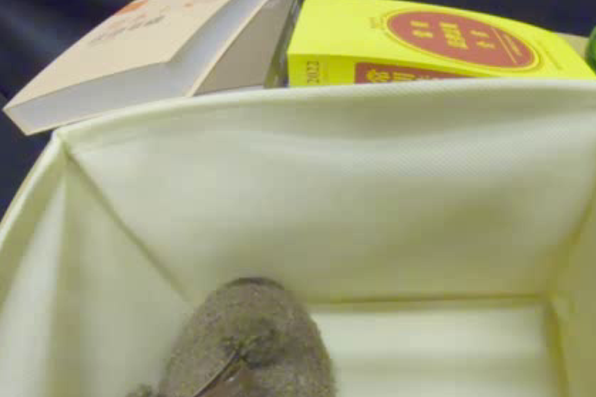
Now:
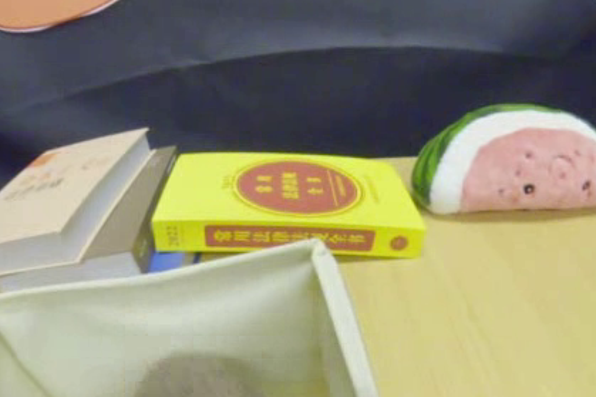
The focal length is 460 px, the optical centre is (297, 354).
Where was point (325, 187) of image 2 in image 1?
[495, 42]
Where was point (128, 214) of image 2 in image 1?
[252, 49]
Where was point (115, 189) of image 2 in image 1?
[232, 24]
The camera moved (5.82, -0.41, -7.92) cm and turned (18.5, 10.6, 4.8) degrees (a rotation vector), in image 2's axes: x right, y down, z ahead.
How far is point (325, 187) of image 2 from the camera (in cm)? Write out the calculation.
In image 1: (495, 42)
Lens distortion: too large to triangulate
Depth ≈ 46.0 cm
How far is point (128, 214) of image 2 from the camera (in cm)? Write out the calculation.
In image 1: (252, 49)
Lens distortion: too large to triangulate
Depth ≈ 41.0 cm
